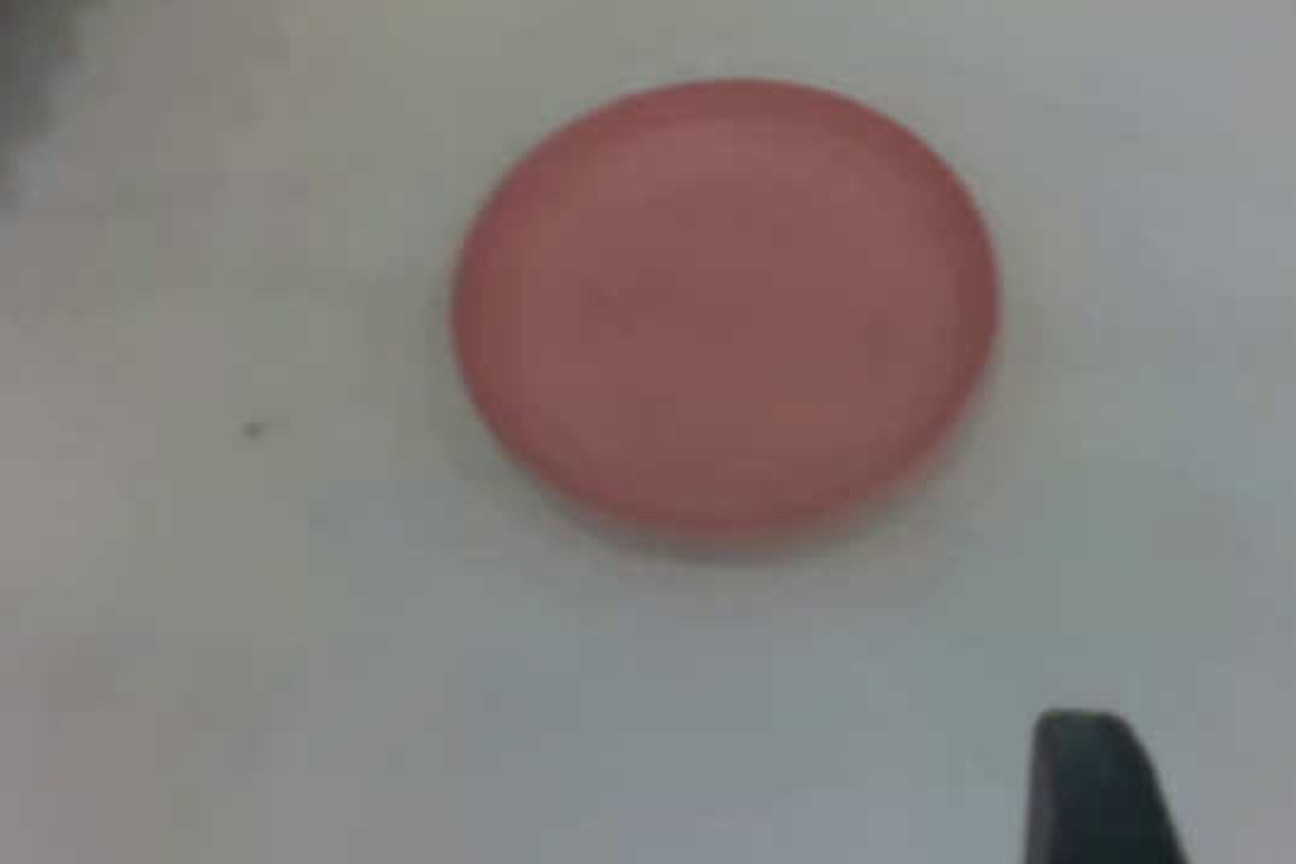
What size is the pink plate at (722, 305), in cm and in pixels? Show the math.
Actual size ≈ 20.4 cm
Edges: (452, 311), (997, 311)
Size in the image = 997 − 452 = 545 px
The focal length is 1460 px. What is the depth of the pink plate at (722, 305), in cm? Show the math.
Depth = focal length × actual size / size in the image = 1460 × 20.4 / 545 = 54.6 cm
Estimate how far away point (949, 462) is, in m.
0.527
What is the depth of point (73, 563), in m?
0.526
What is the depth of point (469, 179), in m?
0.605
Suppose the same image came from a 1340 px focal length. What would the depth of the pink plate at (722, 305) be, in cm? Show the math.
Depth = focal length × actual size / size in the image = 1340 × 20.4 / 545 = 50.2 cm
